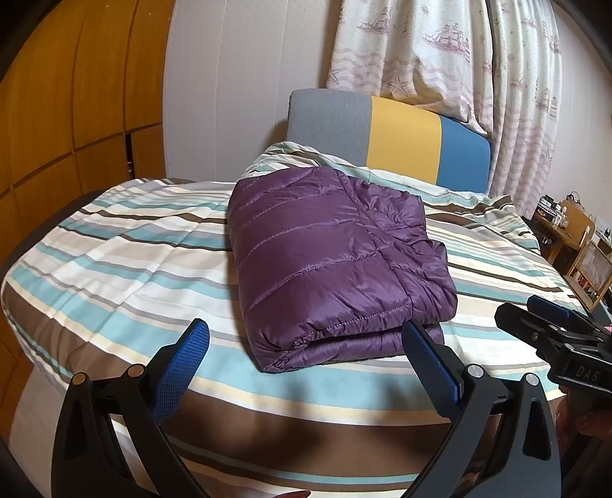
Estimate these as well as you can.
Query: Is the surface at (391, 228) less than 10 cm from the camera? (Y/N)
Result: N
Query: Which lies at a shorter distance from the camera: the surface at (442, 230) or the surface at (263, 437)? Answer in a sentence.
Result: The nearer one is the surface at (263, 437).
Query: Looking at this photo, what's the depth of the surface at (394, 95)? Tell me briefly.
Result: About 97.9 cm.
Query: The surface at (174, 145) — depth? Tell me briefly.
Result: Looks like 133.1 cm.
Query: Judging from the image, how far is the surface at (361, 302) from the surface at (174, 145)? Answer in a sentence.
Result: The distance is about 169.9 cm.
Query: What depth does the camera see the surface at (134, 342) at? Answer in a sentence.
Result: It's roughly 18.6 cm from the lens.
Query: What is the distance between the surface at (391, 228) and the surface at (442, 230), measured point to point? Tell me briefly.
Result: Just about 27.8 cm.
